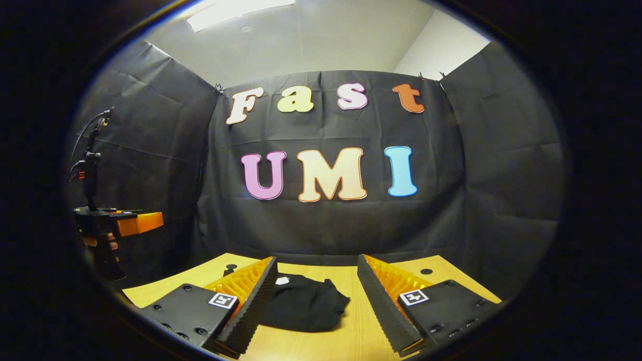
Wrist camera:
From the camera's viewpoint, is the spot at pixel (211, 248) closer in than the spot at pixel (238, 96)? yes
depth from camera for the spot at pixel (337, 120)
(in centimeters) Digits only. 96.6
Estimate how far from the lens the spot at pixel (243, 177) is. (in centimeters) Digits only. 98.7
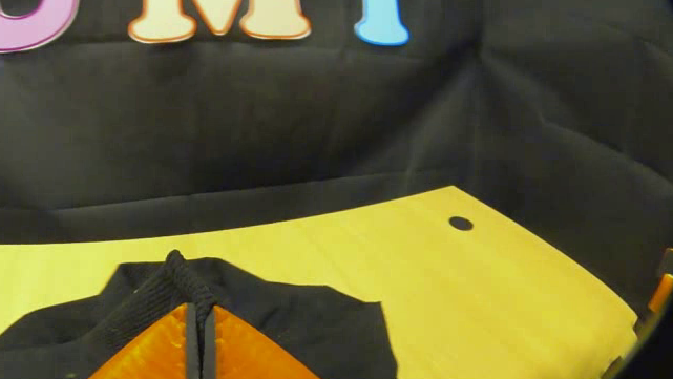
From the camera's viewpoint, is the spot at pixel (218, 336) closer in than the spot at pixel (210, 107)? yes
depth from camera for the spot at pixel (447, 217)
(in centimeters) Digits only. 64.1
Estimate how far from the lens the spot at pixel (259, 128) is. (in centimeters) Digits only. 63.2
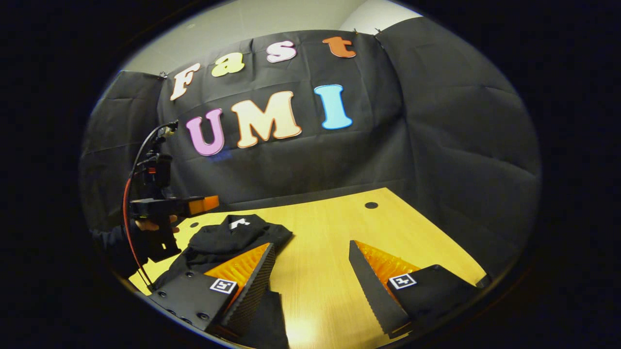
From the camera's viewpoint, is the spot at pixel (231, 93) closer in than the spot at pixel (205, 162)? yes
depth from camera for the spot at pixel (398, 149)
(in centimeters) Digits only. 83.3
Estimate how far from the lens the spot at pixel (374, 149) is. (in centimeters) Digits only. 84.5
